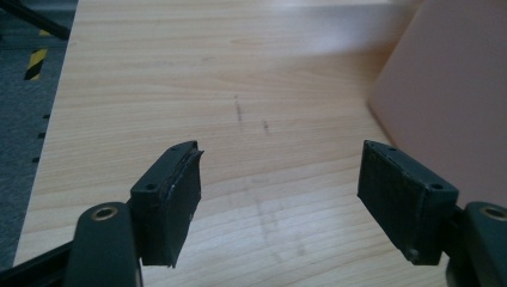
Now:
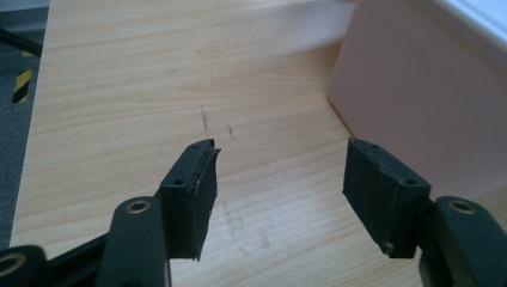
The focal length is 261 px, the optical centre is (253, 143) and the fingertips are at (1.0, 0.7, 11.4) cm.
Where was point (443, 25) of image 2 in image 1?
out of view
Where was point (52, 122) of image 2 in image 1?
[77, 97]
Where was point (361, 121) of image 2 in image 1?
[406, 131]
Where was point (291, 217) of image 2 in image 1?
[328, 225]
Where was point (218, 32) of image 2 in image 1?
[255, 25]
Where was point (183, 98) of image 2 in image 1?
[217, 87]
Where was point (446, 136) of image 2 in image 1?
out of view
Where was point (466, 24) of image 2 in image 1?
out of view
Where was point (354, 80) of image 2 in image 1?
[404, 87]
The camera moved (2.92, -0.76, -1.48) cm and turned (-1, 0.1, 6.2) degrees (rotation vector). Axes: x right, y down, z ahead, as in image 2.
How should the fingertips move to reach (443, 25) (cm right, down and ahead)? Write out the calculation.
Match in image 1: out of view, so can't triangulate
Depth ≈ 13.5 cm
Right of the camera ≈ 10.0 cm
Down from the camera ≈ -6.2 cm
Offset = (right, down, depth) - fingertips = (10.0, -6.2, 13.5) - (1.0, 0.7, 11.4) = (9.0, -6.9, 2.1) cm
Between the fingers? no
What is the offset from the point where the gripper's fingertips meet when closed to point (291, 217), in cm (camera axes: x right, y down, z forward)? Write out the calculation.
Match in image 1: (328, 225)
Lens distortion: small
With the camera's turn undone = (328, 225) rotated by (1, -0.1, -6.2) degrees = (335, 212)
Parallax in x = 335 - 291 = 44 px
Pixels from centre = 335 - 253 = 82 px
Depth = (focal length · move right - pixels from centre · move ahead) / parallax = (261 · 2.92 - 82 · (-1.48)) / 44 = (762.12 - (-121.36)) / 44 = 883.48 / 44 = 20.1 cm
Right of the camera = (x - centre x) · depth / focal length = (291 - 253) · 20.1 / 261 = 2.9 cm
Down from the camera = (y - centre y) · depth / focal length = (217 - 143) · 20.1 / 261 = 5.7 cm
Offset = (right, down, depth) - fingertips = (2.9, 5.7, 20.1) - (1.0, 0.7, 11.4) = (1.9, 5.0, 8.7) cm
Between the fingers? no
